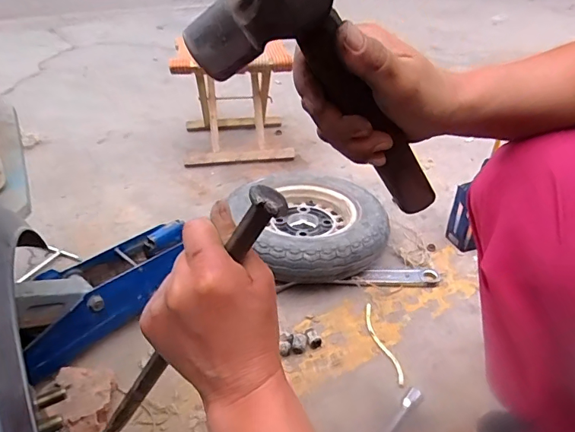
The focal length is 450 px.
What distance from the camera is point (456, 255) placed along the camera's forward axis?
34.94 inches

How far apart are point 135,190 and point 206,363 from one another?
0.924m

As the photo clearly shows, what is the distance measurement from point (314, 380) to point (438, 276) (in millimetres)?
328

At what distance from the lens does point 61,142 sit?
1307mm

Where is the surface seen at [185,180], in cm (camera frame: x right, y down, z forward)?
(-26.4, -9.2, 116.5)

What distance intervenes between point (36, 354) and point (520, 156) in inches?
25.59

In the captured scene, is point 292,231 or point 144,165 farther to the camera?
point 144,165

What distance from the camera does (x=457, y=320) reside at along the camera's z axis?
78.6 cm

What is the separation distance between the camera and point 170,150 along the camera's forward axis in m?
1.319

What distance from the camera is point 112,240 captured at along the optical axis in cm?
95.4

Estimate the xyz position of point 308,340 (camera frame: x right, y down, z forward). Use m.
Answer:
(0.034, 0.202, 0.726)

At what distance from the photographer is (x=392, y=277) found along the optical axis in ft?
2.797

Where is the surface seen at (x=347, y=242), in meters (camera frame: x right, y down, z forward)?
(0.108, 0.047, 0.802)

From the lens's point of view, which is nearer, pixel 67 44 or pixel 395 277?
pixel 395 277

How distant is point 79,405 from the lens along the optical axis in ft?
1.923

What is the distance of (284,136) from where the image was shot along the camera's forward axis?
54.79 inches

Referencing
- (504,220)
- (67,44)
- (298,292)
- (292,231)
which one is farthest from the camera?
(67,44)

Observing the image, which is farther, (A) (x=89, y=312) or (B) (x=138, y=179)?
(B) (x=138, y=179)

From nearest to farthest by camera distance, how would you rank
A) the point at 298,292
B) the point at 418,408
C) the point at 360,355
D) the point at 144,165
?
the point at 418,408 < the point at 360,355 < the point at 298,292 < the point at 144,165

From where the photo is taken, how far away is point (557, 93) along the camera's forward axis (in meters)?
0.367

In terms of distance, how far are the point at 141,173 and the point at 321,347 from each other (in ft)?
2.363

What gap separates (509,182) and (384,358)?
0.423m

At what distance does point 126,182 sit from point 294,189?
45.1 cm
